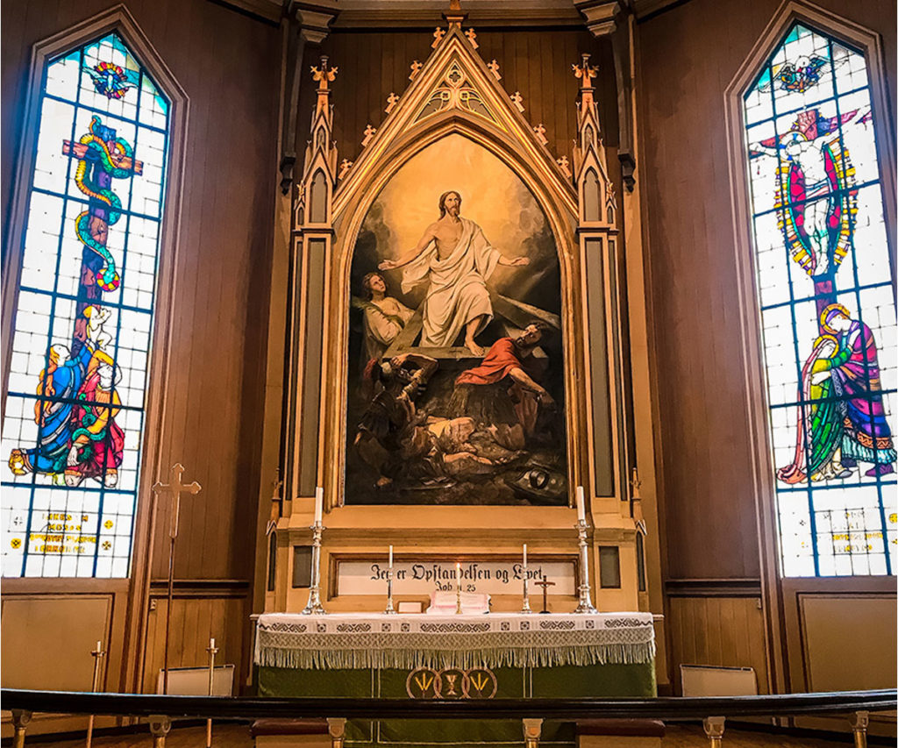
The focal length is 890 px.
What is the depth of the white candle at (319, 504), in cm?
651.2
